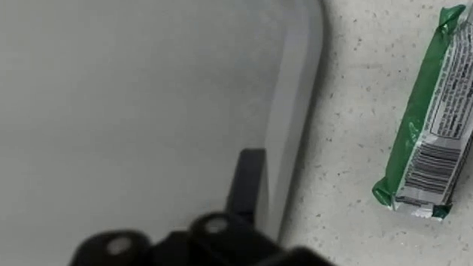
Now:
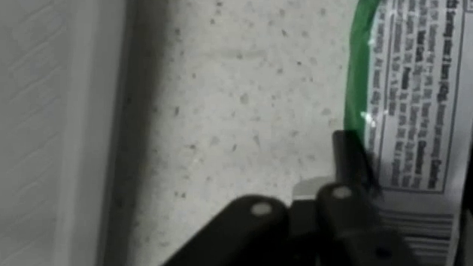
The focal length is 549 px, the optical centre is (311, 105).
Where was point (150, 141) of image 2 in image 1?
[315, 111]
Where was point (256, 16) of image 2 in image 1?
[379, 47]
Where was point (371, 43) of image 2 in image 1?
[442, 66]
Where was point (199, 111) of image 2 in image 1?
[343, 95]
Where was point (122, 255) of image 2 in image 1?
[294, 172]
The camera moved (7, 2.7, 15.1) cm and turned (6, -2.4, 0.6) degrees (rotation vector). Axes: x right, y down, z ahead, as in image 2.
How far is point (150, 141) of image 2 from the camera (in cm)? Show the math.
Same point in image 1: (315, 111)
Lens distortion: small
Corrected for the turn = (315, 111) rotated by (-6, 2.4, -0.6) degrees = (339, 169)
Shift in x = 339 - 150 = 189 px
Pixels from centre = 339 - 311 = 28 px
Depth = (focal length × move right - pixels from centre × move ahead) / shift = (549 × 7 - 28 × 15.1) / 189 = (3843 - 422.8) / 189 = 3420.2 / 189 = 18.1 cm
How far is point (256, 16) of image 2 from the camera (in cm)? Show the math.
Same point in image 1: (379, 47)
Lens distortion: small
Corrected for the turn = (379, 47) rotated by (-6, 2.4, -0.6) degrees = (402, 104)
Shift in x = 402 - 256 = 146 px
Pixels from centre = 402 - 311 = 91 px
Depth = (focal length × move right - pixels from centre × move ahead) / shift = (549 × 7 - 91 × 15.1) / 146 = (3843 - 1374.1) / 146 = 2468.9 / 146 = 16.9 cm
